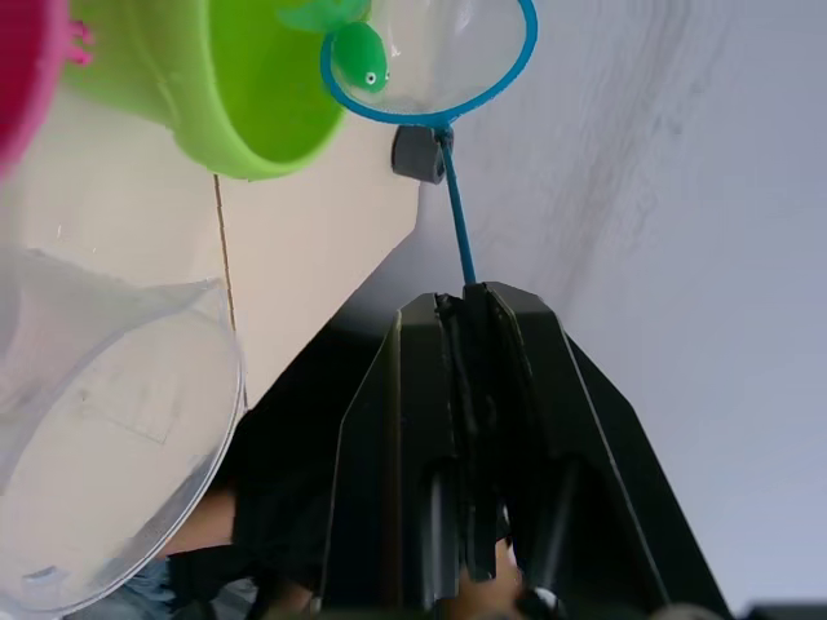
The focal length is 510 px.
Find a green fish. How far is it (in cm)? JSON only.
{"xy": [359, 58], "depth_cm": 16.6}
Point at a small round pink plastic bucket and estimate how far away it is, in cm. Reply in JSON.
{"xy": [39, 32], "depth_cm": 10.1}
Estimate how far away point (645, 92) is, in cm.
55.2
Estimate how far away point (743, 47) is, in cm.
49.8
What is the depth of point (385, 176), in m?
0.551
